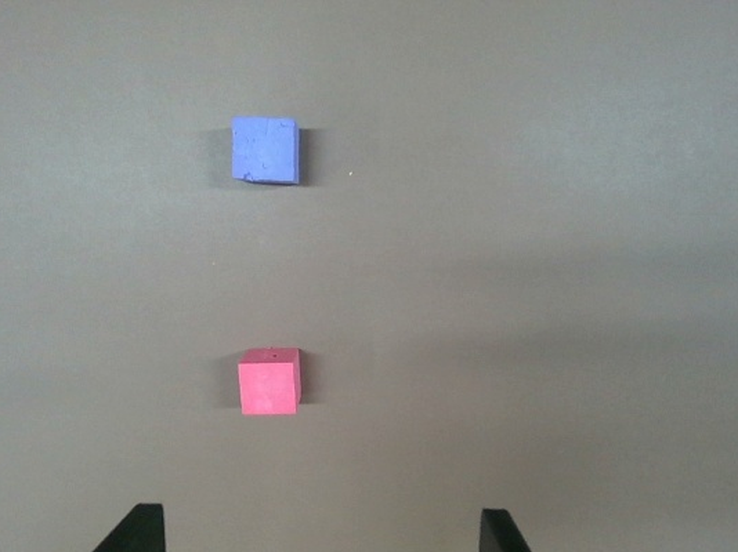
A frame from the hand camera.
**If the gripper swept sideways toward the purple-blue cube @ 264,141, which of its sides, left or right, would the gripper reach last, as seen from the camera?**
left

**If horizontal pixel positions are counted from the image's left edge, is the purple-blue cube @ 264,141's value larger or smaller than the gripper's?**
smaller

